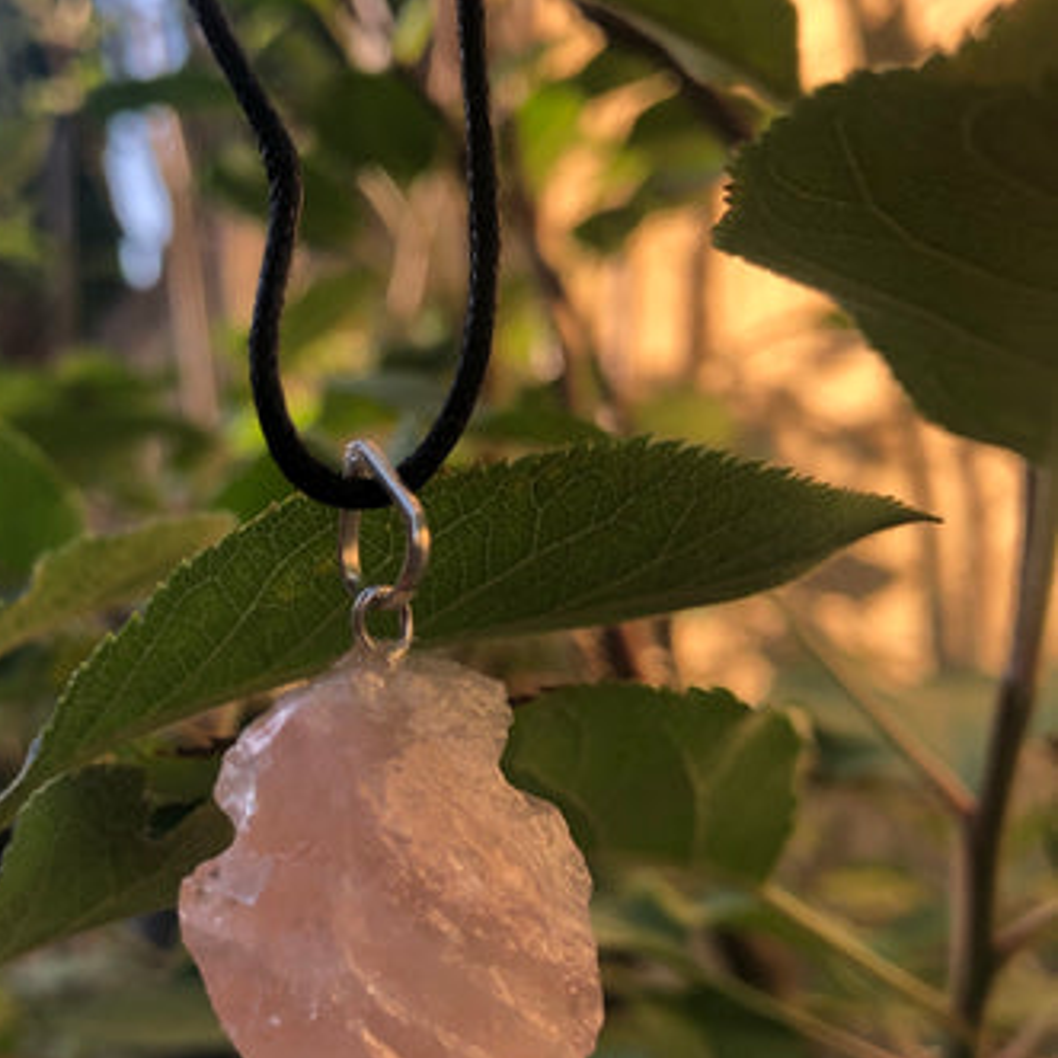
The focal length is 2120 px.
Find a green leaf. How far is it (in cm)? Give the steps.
Location: (474, 573)
Edge pixels: (71, 682), (896, 503)
Size in the image = √((896 - 71)² + (682 - 503)²) = 844 px
True size ≈ 4.8 cm
Distance from the camera = focal length × true size / size in the image = 2120 × 4.8 / 844 = 12.1 cm
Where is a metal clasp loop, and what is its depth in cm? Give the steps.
Location: (410, 554)
Edge pixels: (369, 439), (391, 663)
Size in the image = √((391 - 369)² + (663 - 439)²) = 225 px
True size ≈ 1.3 cm
Distance from the camera = focal length × true size / size in the image = 2120 × 1.3 / 225 = 12.2 cm
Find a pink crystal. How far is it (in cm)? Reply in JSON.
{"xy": [404, 973], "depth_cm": 11.4}
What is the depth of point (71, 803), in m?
0.13
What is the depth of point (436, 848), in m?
0.12
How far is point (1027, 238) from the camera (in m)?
0.13
